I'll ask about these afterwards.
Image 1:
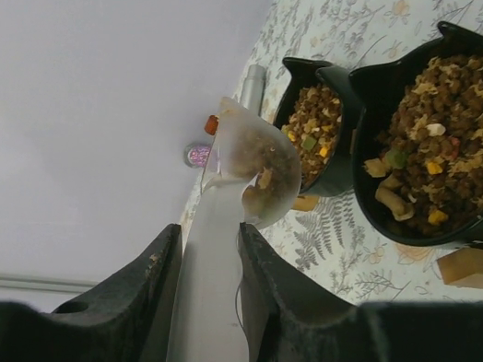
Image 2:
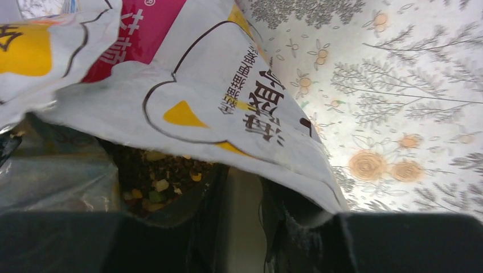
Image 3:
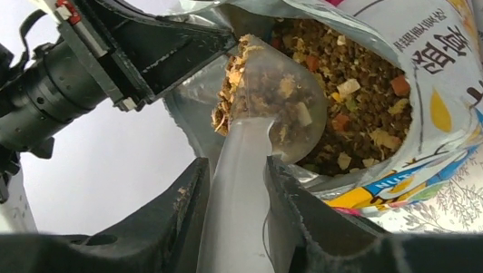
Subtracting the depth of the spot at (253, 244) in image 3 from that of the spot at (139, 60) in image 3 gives 18.0 centimetres.
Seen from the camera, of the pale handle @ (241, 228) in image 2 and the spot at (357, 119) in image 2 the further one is the spot at (357, 119) in image 2.
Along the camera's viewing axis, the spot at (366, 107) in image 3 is 34.1 centimetres out.
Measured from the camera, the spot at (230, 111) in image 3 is 18.9 centimetres away.
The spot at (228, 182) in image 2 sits 13.3 centimetres from the camera.
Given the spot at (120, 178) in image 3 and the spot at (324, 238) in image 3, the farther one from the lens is the spot at (120, 178) in image 3.
